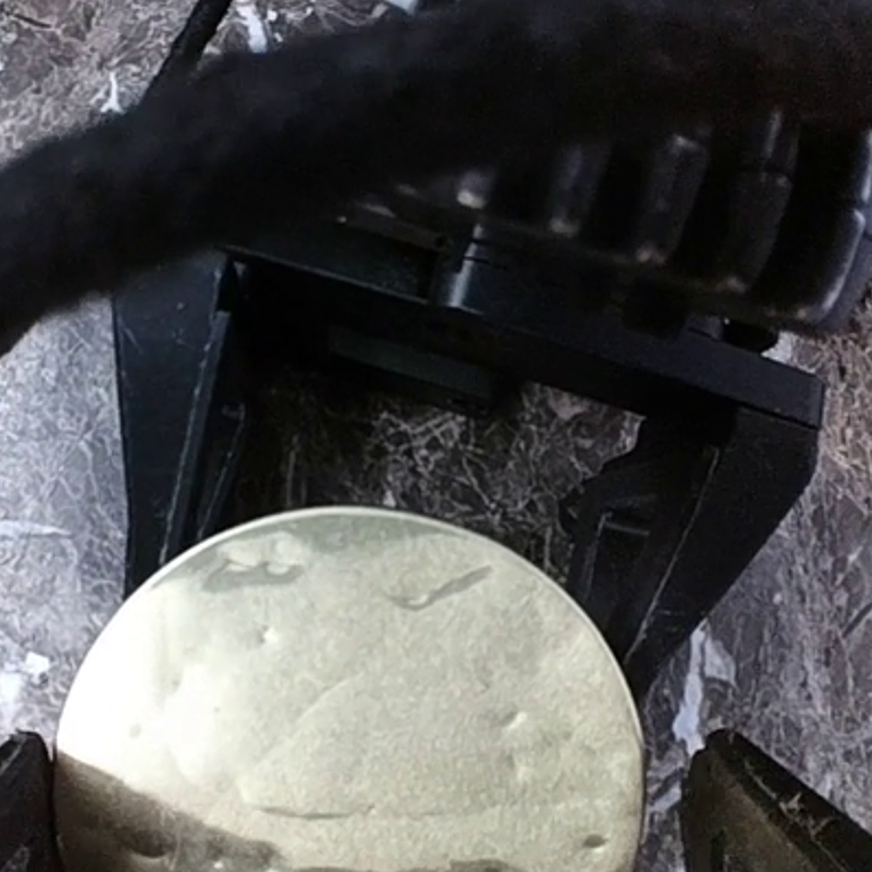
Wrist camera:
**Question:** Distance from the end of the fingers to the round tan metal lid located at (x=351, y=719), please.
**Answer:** About 1.2 cm.

